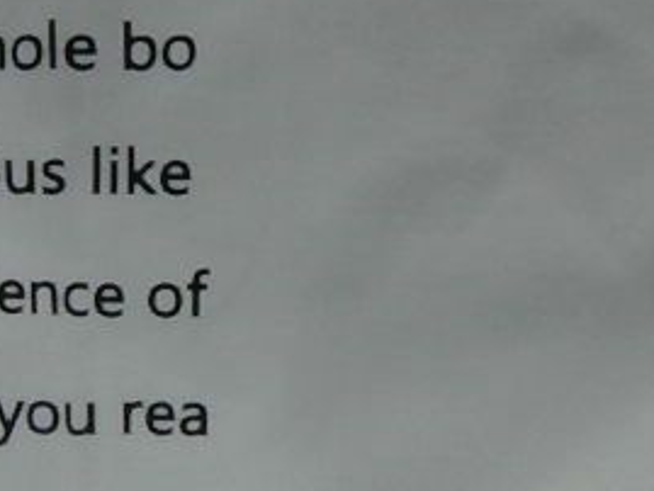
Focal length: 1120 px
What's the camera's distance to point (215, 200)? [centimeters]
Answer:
It's roughly 20.4 cm from the lens.
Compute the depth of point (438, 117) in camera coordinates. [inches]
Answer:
7.8 in or so.
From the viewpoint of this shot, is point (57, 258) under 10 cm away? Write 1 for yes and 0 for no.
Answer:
0
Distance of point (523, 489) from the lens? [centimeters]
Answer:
Roughly 19.0 cm from the viewpoint.
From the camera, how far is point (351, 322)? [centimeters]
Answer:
Approximately 20.1 cm.
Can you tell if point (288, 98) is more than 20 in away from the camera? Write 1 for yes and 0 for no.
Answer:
0
